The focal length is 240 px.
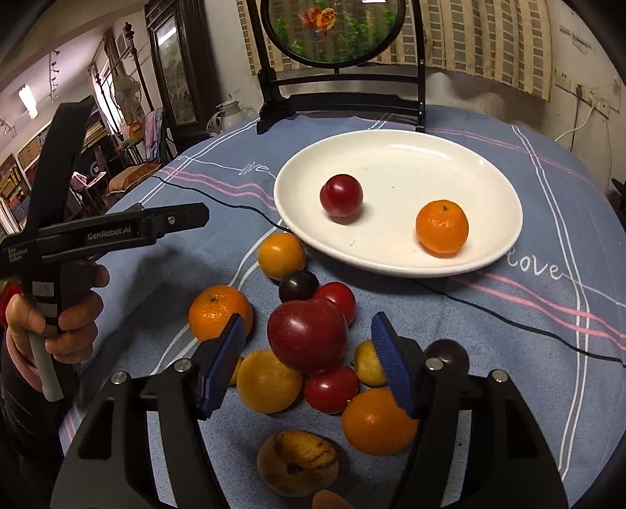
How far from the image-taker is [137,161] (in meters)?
2.348

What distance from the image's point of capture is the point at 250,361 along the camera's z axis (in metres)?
0.121

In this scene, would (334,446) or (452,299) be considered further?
(452,299)

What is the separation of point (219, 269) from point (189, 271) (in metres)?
0.036

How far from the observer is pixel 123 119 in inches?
79.21

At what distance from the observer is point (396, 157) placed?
11.11 inches

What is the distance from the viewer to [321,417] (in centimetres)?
11.7

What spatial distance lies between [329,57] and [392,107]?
163 mm

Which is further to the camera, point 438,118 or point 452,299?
point 438,118

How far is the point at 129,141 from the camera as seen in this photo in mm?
1852

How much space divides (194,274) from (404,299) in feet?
0.609

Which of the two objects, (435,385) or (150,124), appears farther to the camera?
(150,124)

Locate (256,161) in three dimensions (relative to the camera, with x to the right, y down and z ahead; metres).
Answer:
(-0.084, -0.147, 0.350)

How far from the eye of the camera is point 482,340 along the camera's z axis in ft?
0.406

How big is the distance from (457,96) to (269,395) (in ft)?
3.754

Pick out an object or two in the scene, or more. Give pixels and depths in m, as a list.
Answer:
- white plate [391,157]: 0.285 m
- red plum [341,195]: 0.197 m
- mandarin [442,227]: 0.156 m
- large red apple [308,337]: 0.107 m

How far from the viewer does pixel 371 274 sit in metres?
0.181

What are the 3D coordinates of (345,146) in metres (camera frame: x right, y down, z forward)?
(0.047, -0.146, 0.296)
